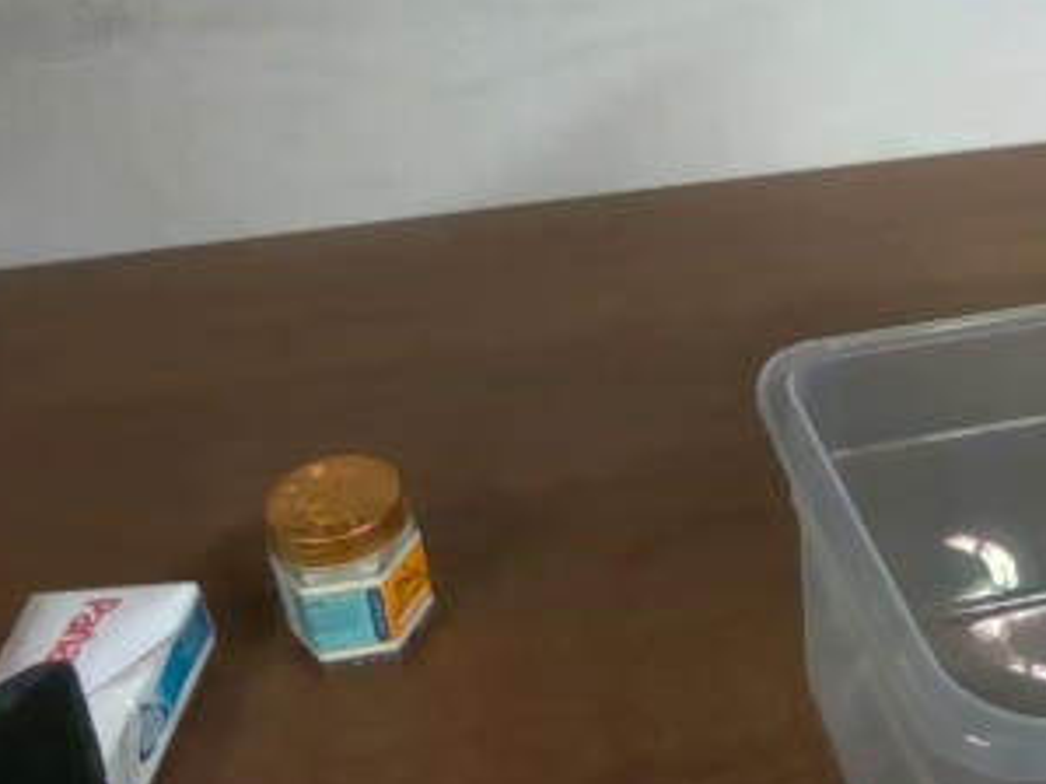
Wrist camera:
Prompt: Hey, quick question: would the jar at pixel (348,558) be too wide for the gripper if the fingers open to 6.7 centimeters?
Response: No

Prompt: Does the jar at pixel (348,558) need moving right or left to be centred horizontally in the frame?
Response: Right

